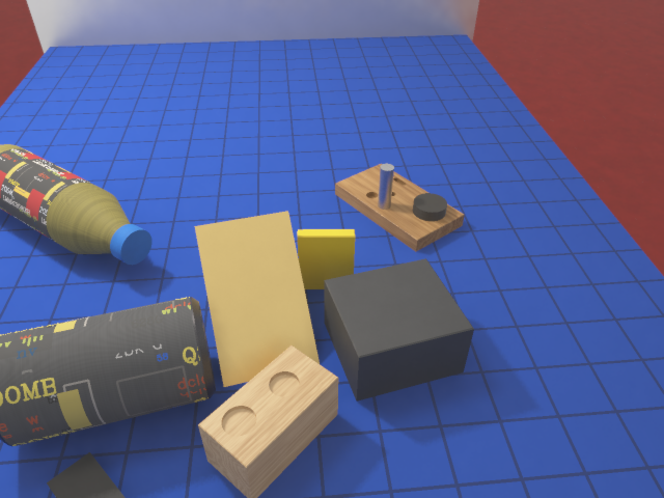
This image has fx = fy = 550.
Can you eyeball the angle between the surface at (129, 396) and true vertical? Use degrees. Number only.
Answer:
13
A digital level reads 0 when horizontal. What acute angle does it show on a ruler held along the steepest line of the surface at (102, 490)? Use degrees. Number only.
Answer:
0
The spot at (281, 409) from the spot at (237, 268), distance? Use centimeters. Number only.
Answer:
11.3
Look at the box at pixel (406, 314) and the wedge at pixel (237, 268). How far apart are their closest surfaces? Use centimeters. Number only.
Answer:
1.3
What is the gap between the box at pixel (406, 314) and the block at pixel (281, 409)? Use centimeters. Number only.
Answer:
1.5
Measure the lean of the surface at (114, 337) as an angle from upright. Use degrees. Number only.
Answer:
78
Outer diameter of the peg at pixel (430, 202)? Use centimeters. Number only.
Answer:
3.0
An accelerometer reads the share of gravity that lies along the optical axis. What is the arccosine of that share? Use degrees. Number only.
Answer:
50
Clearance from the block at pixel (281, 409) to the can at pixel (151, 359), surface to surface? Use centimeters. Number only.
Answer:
1.9
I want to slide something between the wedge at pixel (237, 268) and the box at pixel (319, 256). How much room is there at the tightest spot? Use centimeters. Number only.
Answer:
0.4
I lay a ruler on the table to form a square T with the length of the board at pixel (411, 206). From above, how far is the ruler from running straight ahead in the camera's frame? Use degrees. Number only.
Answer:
52
